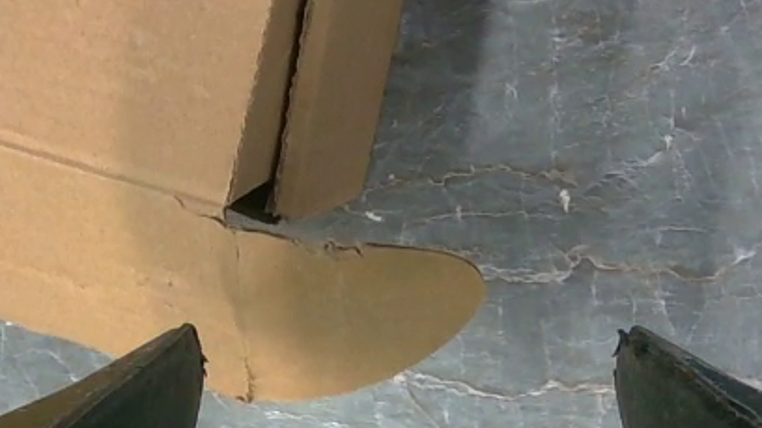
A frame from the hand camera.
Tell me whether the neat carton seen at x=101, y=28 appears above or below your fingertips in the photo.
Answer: above
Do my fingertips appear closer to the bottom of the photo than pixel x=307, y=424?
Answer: no
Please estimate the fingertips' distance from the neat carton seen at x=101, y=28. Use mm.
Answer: 89
